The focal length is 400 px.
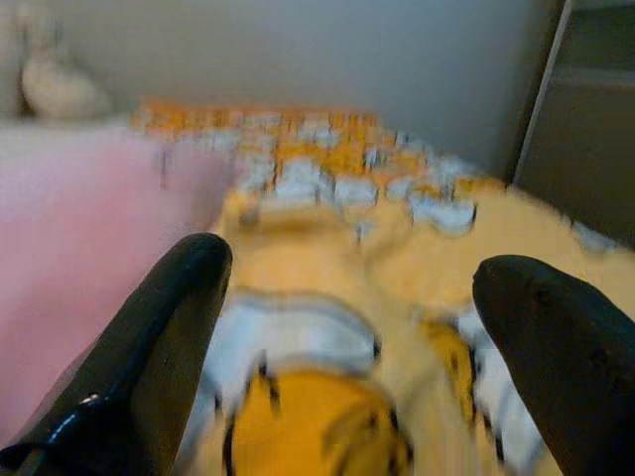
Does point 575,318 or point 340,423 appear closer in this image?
point 575,318

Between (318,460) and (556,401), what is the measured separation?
0.156 meters

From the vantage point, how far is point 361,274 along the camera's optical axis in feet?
1.064

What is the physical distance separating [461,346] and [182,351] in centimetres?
30.1

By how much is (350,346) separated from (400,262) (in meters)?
0.232

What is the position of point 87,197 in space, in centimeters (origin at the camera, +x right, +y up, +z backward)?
(-16.3, 2.8, -28.5)

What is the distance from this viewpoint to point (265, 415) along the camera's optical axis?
8.93 inches

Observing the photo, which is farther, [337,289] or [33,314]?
[337,289]

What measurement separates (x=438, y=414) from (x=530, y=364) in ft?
0.608

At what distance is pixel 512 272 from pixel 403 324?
201 mm

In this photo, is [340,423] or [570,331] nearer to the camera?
[570,331]

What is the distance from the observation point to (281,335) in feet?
0.889

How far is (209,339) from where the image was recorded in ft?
0.306

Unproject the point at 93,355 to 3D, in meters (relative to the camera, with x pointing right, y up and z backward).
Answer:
(-0.034, -0.018, -0.060)

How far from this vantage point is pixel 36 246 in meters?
0.235

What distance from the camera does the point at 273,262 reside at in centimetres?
34.8

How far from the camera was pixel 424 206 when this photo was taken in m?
0.622

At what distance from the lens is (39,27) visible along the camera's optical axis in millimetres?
1055

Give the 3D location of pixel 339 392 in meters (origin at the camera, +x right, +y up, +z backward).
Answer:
(0.013, -0.087, -0.228)

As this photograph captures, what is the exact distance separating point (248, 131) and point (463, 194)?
0.630m

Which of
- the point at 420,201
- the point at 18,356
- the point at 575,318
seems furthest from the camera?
the point at 420,201

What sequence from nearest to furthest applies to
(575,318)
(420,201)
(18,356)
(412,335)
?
(575,318) < (18,356) < (412,335) < (420,201)

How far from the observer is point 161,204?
1.011ft
